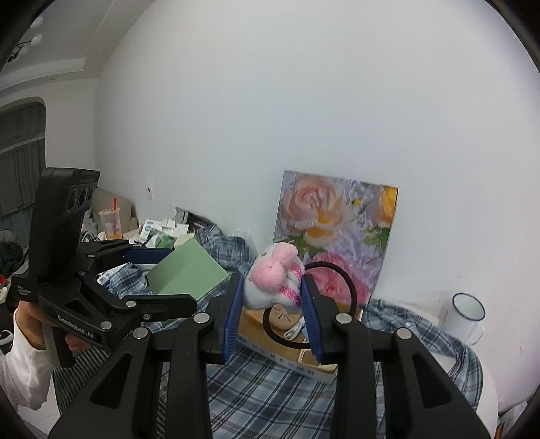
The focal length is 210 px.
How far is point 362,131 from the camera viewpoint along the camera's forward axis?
1.347 feet

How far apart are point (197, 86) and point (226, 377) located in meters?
0.907

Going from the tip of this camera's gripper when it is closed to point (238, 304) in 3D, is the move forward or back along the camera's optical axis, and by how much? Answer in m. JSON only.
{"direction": "back", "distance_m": 0.033}

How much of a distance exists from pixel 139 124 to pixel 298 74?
998 mm

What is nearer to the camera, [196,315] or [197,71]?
[196,315]

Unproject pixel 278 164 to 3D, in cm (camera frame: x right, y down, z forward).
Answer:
(2.4, -16.6, 55.2)

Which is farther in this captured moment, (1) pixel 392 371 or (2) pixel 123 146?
(2) pixel 123 146

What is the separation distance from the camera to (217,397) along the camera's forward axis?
240mm

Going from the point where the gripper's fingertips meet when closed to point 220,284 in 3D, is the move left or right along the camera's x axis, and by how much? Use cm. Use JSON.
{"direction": "left", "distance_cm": 4.2}

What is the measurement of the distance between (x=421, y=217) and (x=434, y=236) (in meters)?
0.059

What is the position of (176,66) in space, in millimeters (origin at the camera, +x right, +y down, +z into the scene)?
(-439, -748, 687)

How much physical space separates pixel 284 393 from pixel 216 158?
68.5 cm

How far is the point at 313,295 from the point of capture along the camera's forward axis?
0.092 m

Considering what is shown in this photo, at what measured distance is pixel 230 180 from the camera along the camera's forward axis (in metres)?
0.664

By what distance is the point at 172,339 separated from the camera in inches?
2.59

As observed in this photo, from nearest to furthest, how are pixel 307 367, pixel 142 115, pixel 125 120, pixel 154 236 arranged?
1. pixel 307 367
2. pixel 154 236
3. pixel 142 115
4. pixel 125 120

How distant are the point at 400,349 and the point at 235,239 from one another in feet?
1.942

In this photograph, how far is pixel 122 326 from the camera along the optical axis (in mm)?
87

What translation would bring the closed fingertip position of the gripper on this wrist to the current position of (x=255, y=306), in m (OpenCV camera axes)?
(-0.009, 0.007, -0.023)

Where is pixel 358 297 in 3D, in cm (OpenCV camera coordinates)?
(21.0, 16.9, 43.9)

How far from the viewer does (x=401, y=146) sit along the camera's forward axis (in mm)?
370

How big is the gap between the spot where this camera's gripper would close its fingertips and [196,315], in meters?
0.062

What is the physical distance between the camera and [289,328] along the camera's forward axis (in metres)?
0.384

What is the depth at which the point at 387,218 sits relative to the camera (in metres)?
0.392

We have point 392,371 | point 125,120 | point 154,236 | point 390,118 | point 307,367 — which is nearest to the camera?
point 392,371

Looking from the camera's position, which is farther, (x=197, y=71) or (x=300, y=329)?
(x=197, y=71)

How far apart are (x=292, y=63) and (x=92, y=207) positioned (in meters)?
2.385
